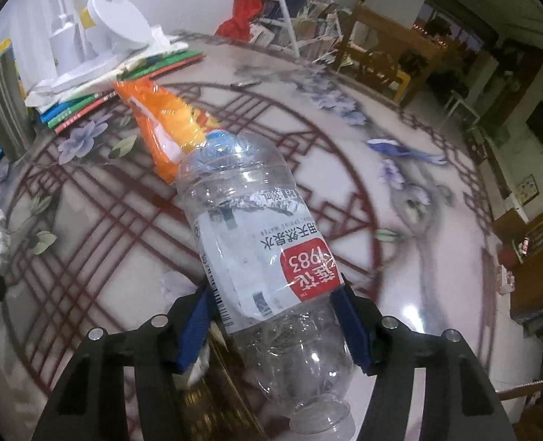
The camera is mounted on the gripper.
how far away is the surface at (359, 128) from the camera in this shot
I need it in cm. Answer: 30.6
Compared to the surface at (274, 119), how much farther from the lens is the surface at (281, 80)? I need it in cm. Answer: 6.9
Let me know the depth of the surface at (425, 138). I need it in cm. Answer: 35.8
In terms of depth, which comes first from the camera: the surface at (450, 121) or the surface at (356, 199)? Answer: surface at (356, 199)
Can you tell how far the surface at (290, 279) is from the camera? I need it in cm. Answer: 8.7
